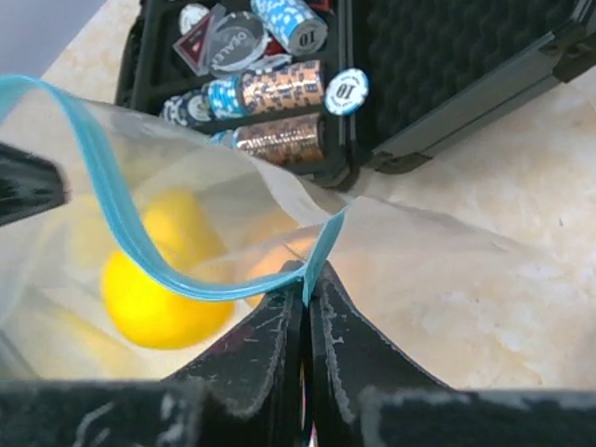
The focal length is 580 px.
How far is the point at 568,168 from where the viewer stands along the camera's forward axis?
0.428m

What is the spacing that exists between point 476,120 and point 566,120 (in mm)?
128

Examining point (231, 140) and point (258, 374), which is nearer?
point (258, 374)

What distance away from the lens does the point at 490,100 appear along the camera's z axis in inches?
13.39

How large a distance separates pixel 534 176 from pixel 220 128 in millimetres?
256

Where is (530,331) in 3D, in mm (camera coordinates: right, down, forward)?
(163, 75, 400)

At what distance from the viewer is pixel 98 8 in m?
0.732

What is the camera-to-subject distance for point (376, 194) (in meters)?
0.479

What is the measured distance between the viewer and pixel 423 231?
0.449 metres

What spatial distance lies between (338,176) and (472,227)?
11.1 centimetres

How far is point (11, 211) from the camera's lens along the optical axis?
0.193 metres

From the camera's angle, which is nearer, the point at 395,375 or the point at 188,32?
the point at 395,375

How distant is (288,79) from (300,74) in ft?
0.036

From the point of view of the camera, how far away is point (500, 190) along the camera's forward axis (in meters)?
0.441

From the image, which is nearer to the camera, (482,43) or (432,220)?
(482,43)

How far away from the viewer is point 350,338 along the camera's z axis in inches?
3.73

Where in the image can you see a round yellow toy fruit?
[160, 300]

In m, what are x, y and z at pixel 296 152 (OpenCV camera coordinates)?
(0.000, -0.055, 0.449)
